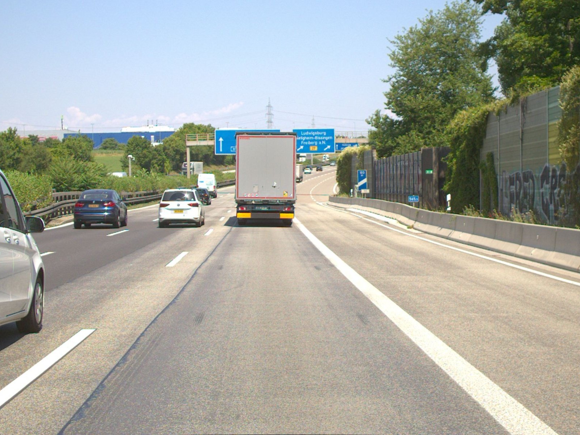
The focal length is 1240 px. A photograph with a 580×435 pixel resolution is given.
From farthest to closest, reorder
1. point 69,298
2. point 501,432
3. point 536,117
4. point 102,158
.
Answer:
point 102,158 > point 536,117 > point 69,298 > point 501,432

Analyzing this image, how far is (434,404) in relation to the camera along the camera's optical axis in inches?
358

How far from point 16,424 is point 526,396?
12.5 feet

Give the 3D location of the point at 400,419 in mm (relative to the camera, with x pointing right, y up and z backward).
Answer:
(746, -1354, -8405)

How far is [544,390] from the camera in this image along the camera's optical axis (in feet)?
31.7

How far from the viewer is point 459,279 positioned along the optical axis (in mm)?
21884

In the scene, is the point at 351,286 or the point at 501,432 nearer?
the point at 501,432

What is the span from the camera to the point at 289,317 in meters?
15.0

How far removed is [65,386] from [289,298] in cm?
832

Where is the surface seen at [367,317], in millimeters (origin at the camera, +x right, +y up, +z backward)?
(949, -1215, -15221)

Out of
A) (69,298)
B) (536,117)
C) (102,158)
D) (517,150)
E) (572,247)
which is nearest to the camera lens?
(69,298)

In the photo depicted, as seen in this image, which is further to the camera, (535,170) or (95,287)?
(535,170)

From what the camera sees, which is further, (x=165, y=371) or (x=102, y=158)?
(x=102, y=158)

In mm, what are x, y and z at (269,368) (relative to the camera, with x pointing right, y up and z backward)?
(-172, -1287, -10653)

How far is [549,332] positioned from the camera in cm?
1373

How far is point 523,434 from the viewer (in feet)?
26.1

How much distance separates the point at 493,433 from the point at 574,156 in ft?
85.4

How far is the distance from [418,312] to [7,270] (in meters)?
6.10

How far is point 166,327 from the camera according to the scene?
45.6 ft

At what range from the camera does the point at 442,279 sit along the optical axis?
21.9 metres

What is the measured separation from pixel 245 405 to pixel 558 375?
9.78 feet

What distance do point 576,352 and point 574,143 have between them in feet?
72.3

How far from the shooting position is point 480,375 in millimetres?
10463
